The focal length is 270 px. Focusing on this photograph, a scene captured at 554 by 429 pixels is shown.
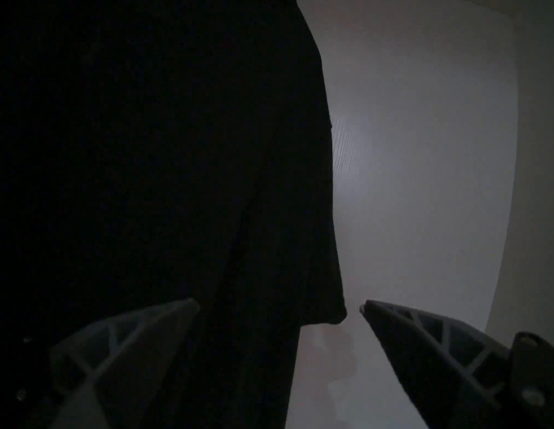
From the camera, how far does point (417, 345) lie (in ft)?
0.243

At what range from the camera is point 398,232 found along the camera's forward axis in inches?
11.84

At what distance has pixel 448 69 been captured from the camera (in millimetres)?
289

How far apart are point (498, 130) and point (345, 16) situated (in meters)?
0.233

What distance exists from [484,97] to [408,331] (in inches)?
13.50

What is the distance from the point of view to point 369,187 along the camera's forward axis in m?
0.304

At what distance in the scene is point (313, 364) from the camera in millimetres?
316

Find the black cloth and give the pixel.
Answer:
(166, 148)

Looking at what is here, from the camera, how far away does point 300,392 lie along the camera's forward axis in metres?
0.319

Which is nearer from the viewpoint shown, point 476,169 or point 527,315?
point 527,315

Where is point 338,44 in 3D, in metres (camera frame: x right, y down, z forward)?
(0.073, -0.204, 0.307)

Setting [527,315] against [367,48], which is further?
[367,48]

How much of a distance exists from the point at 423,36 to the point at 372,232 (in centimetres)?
24.8

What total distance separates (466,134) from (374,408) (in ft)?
1.183

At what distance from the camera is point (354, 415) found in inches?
12.21

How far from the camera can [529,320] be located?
0.733 feet

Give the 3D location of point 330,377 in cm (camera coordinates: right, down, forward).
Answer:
(6.8, 20.5, 31.4)

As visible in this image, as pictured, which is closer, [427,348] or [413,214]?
[427,348]
